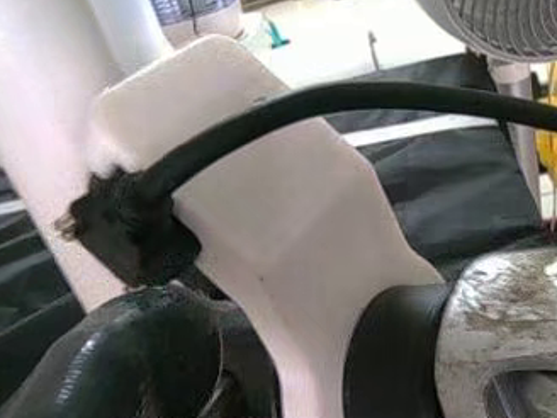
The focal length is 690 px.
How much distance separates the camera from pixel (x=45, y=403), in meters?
around 0.066 m
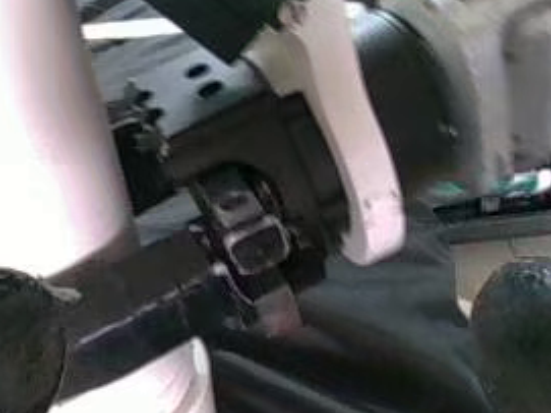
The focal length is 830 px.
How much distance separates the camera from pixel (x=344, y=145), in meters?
around 0.176 m
